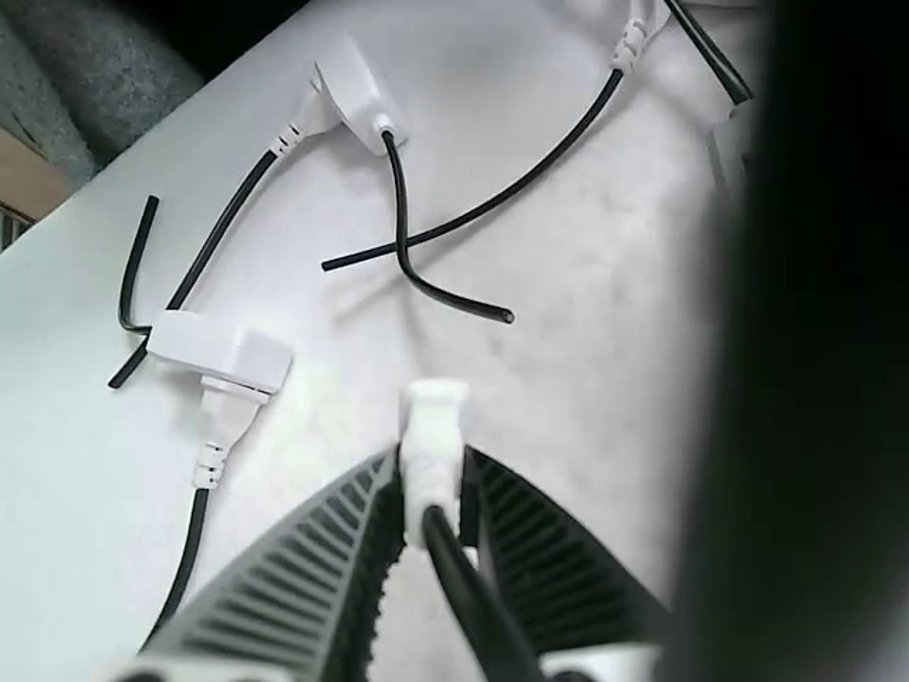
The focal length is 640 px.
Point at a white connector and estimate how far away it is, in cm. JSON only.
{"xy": [433, 434], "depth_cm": 12.8}
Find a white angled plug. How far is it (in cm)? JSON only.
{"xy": [348, 93], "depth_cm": 24.6}
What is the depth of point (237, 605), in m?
0.089
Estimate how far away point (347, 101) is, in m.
0.245
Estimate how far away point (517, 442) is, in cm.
19.1
